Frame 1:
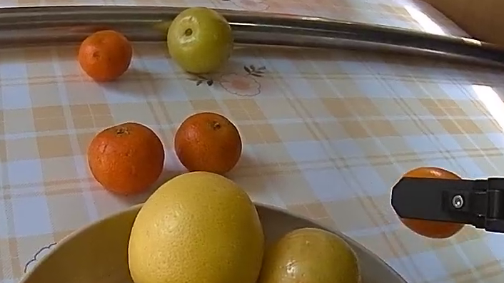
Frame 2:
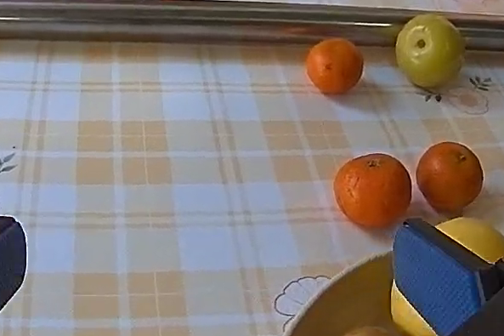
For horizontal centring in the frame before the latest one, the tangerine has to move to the right.
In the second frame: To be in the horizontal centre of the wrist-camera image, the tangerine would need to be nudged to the left.
